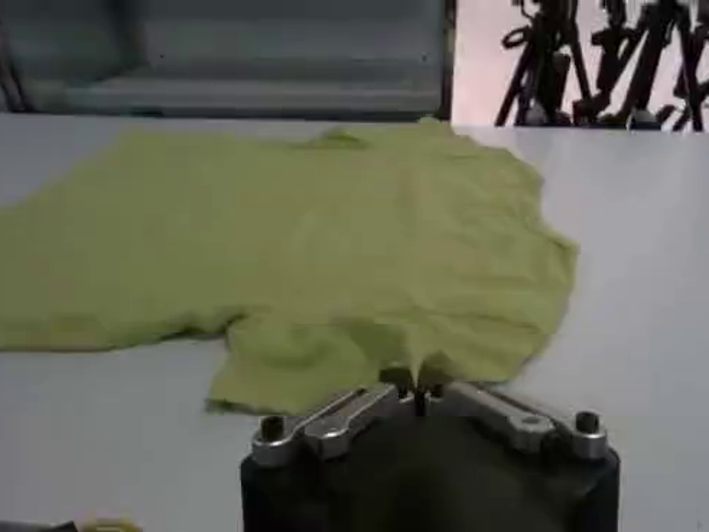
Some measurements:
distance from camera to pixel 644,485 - 20.3 centimeters
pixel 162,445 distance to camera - 24.1 centimeters
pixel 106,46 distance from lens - 138.4 centimeters
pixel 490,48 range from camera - 135.8 centimeters
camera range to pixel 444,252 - 37.5 centimeters
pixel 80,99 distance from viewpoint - 123.5 centimeters
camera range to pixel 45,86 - 119.0 centimeters
